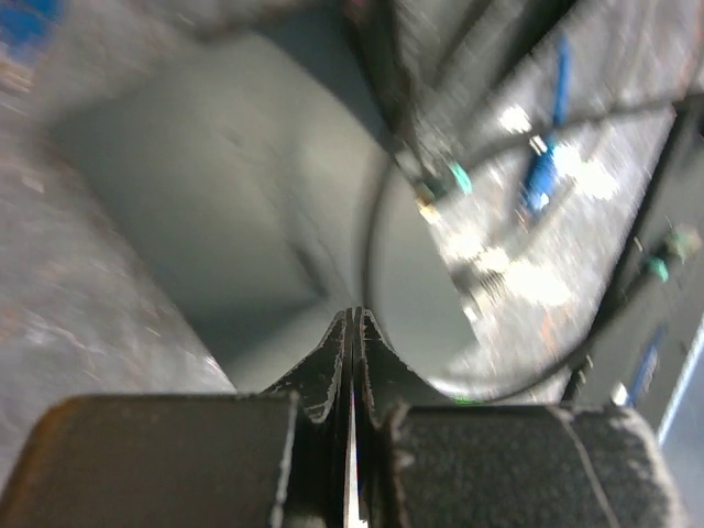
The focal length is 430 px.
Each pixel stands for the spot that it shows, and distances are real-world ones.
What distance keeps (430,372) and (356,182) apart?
8.9 centimetres

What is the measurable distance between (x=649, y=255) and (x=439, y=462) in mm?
332

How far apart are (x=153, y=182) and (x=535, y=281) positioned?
208 millimetres

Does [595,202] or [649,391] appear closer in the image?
[595,202]

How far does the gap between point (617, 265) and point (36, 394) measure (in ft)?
1.050

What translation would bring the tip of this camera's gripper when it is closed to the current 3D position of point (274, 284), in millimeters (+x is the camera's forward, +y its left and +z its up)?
(6, 29, 12)

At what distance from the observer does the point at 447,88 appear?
5.68 inches

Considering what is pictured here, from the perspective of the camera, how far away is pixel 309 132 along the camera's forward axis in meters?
0.154

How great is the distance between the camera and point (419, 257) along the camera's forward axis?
0.589 ft

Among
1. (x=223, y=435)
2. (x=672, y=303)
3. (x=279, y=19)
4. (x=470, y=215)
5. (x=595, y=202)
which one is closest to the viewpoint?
(x=223, y=435)

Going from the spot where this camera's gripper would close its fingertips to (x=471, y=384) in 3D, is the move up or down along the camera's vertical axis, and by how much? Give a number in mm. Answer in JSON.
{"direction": "down", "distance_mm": 49}

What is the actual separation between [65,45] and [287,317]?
0.115 meters

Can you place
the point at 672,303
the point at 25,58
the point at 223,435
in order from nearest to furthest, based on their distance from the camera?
the point at 223,435, the point at 25,58, the point at 672,303

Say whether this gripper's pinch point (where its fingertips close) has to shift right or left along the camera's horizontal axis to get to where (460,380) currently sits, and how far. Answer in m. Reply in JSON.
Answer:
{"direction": "right", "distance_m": 0.059}

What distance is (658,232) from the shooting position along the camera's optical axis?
29.7 cm

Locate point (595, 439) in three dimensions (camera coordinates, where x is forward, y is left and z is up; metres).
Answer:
(0.032, -0.018, -0.013)

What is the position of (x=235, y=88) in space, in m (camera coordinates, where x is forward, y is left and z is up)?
(0.145, 0.041, 0.060)

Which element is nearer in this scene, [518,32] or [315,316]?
[518,32]

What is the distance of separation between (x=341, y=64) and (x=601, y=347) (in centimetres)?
25.3

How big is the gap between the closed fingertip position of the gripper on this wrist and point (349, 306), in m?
0.019

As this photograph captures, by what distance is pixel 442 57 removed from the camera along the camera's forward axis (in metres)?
0.134

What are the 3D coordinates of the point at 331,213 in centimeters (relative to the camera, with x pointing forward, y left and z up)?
(16.0, 1.0, 1.9)

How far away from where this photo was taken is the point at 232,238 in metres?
0.148

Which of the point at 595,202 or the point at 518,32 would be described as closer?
the point at 518,32

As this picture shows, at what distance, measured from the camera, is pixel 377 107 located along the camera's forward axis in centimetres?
16.3

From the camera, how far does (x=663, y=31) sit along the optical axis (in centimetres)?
26.8

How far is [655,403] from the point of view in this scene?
0.327m
